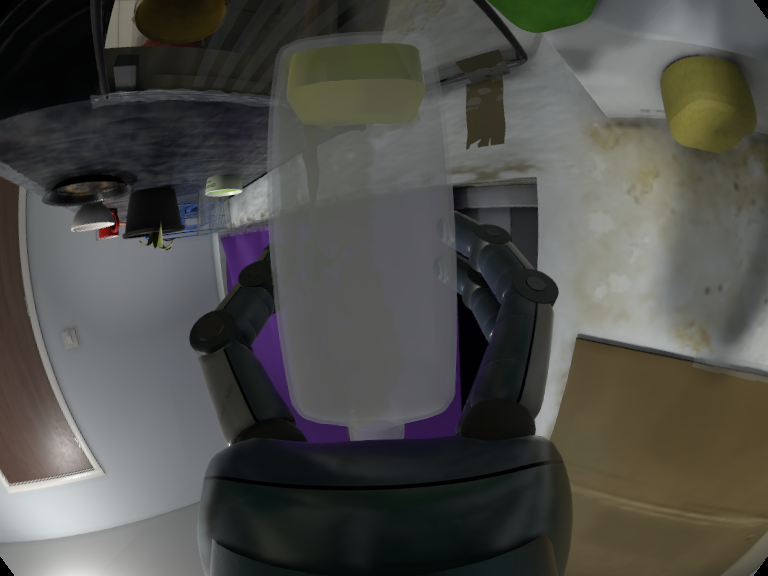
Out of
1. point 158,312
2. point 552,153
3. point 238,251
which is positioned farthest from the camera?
point 158,312

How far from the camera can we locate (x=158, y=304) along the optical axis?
3.541ft

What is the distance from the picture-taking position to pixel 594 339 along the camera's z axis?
214mm

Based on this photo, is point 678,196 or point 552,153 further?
point 552,153

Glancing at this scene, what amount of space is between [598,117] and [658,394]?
0.857 feet

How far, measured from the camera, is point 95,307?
829 millimetres

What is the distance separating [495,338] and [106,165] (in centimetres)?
61.2

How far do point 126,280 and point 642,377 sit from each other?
1.657 meters

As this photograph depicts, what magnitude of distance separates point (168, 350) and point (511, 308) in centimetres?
158.5

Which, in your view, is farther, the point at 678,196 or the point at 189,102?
the point at 189,102

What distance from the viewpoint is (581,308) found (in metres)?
0.221

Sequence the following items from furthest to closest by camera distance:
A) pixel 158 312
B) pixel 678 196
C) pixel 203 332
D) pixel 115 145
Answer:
pixel 158 312
pixel 115 145
pixel 678 196
pixel 203 332

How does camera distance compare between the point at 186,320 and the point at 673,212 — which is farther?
the point at 186,320

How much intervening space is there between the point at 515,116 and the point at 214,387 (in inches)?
12.34

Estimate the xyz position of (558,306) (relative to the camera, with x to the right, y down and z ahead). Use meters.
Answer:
(0.169, 0.018, 0.238)

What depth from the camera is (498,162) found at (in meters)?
0.254

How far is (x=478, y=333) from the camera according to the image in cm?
39.1

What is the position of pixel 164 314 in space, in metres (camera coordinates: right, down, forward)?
(-1.092, 0.132, 1.106)

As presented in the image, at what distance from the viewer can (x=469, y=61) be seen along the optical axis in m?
0.203

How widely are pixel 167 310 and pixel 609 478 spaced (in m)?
1.624

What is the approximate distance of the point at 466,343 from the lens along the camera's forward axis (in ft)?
1.340

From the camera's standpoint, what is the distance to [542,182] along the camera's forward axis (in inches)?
8.92

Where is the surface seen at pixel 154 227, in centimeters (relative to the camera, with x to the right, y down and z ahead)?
(-58.0, -15.3, 53.7)
